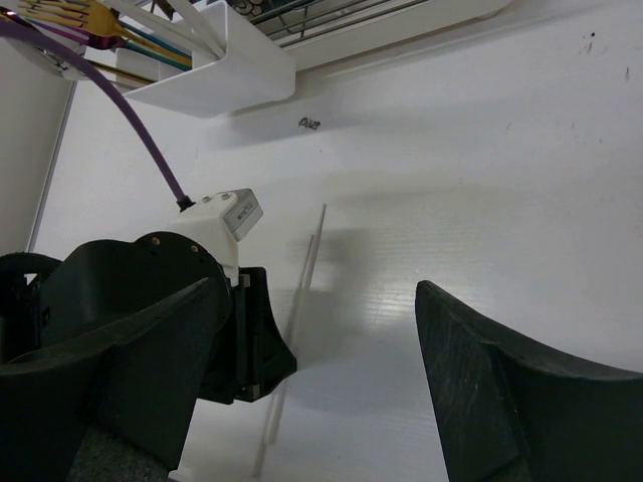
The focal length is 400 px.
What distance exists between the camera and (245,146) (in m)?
0.475

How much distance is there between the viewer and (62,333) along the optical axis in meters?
0.161

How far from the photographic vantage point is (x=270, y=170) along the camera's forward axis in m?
0.444

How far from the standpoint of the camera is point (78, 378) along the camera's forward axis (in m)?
0.068

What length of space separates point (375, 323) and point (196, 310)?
0.237 metres

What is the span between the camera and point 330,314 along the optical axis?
0.366 m

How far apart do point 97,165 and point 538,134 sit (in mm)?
628

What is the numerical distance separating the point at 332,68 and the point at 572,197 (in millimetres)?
279

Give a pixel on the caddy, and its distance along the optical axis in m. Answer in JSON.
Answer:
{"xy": [220, 75], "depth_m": 0.346}

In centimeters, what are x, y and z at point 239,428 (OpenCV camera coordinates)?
(-8.9, 18.6, 38.4)

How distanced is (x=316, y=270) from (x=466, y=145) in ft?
0.584

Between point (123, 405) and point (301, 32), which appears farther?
point (301, 32)

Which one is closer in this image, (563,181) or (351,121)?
(563,181)

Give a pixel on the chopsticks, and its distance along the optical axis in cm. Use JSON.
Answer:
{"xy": [301, 281], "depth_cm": 38.9}

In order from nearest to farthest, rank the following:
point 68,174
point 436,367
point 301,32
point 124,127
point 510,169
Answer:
point 436,367, point 510,169, point 301,32, point 124,127, point 68,174

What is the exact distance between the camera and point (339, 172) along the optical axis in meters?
0.399

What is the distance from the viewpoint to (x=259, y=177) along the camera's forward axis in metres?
0.451

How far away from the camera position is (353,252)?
369 millimetres

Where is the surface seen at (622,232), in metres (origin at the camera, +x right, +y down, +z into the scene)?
(0.203, -0.004, 0.271)
